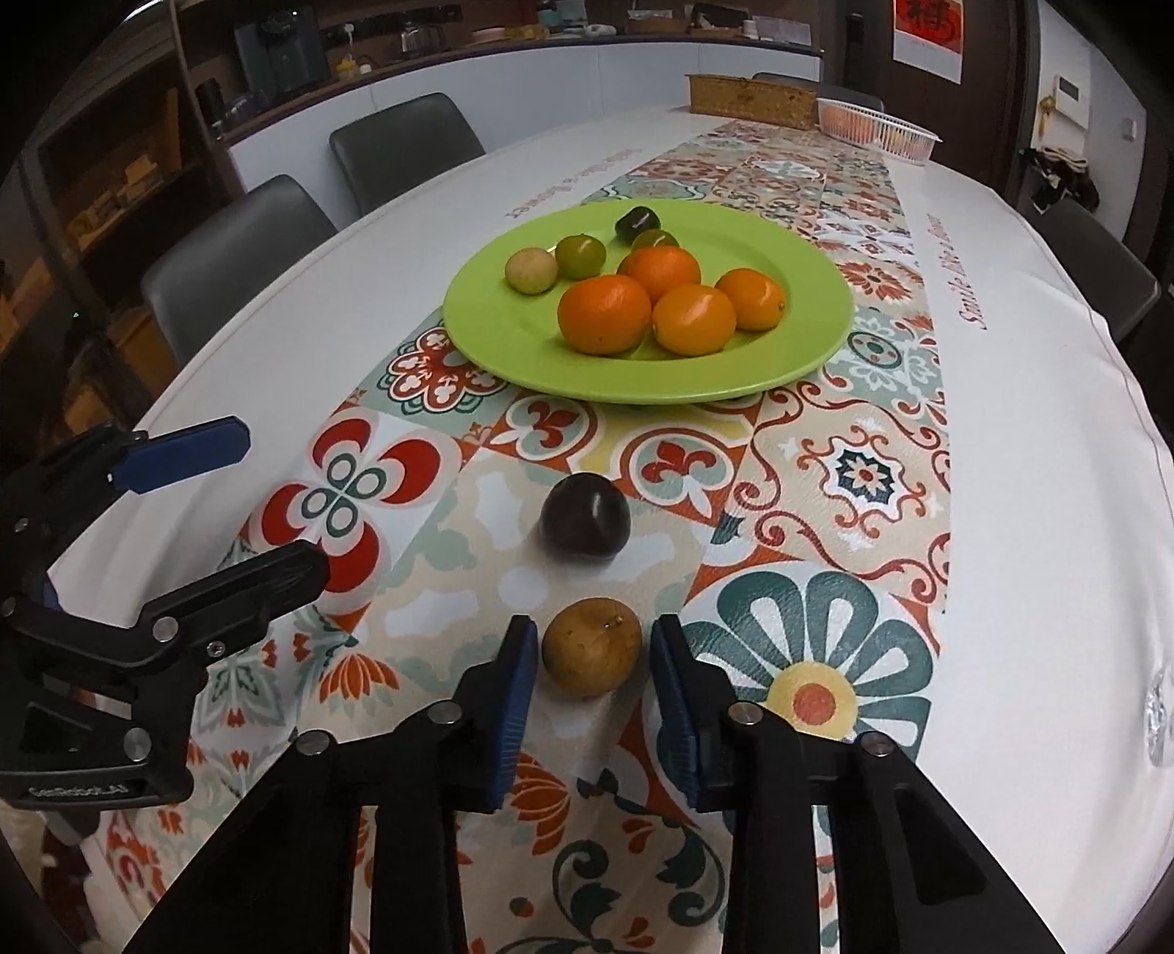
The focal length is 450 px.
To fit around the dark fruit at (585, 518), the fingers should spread 2.8 centimeters.
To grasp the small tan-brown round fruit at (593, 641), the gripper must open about 2.8 centimeters.
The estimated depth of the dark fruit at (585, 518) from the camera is 13.6 centimeters.
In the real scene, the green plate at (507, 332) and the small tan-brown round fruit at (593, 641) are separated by 15.5 centimeters, point to point.
